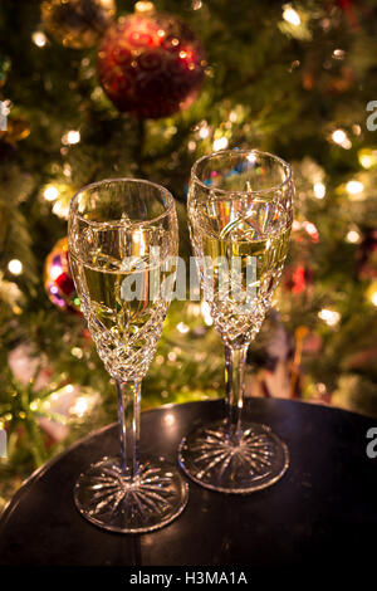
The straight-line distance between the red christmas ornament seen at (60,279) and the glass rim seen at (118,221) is 21 centimetres.
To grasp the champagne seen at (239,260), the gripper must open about 5 centimetres.
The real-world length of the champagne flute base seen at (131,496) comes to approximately 7 centimetres.
